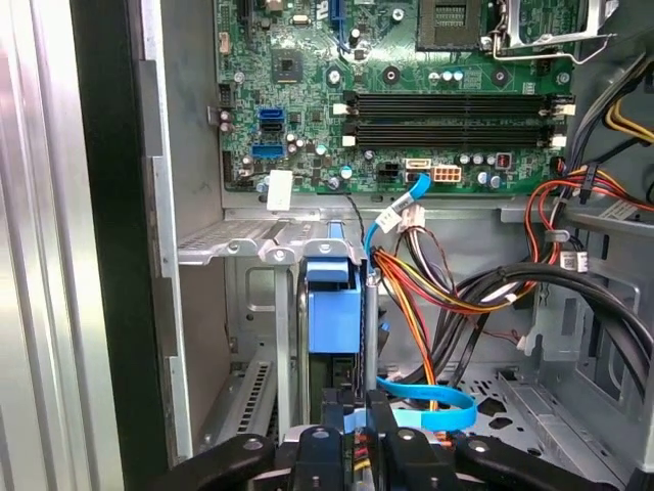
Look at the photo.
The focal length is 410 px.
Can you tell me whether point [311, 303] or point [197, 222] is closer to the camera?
Point [311, 303].
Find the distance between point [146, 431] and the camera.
~15.9 cm.
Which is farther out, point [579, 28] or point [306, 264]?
Point [579, 28].
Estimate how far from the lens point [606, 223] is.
~23.9 cm.
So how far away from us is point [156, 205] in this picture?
~14.8 cm.
